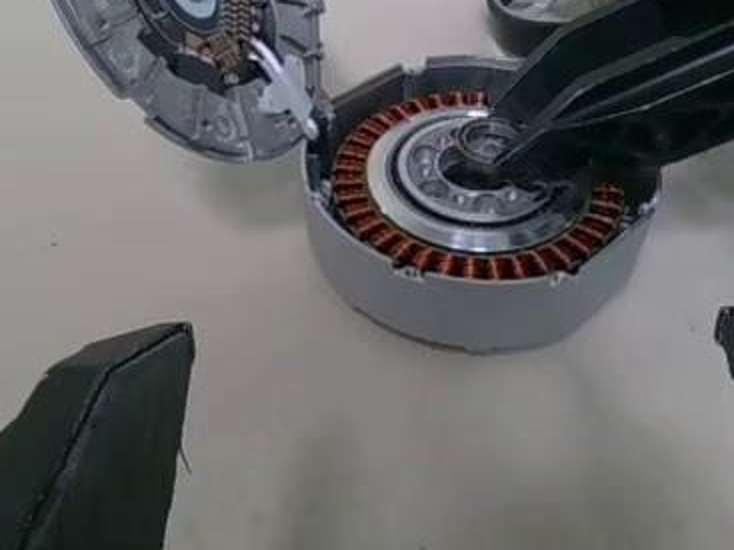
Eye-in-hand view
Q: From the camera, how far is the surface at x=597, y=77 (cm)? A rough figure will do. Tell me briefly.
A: The distance from the camera to the surface at x=597, y=77 is 17 centimeters.
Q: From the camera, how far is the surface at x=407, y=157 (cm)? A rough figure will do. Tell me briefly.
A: The distance from the camera to the surface at x=407, y=157 is 20 centimeters.
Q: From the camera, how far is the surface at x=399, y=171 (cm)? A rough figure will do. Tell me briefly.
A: The distance from the camera to the surface at x=399, y=171 is 20 centimeters.
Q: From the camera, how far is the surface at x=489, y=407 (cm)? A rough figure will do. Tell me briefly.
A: The distance from the camera to the surface at x=489, y=407 is 18 centimeters.
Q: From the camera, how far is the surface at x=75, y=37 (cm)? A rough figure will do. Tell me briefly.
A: The distance from the camera to the surface at x=75, y=37 is 15 centimeters.
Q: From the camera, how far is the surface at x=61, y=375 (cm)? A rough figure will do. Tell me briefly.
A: The distance from the camera to the surface at x=61, y=375 is 8 centimeters.
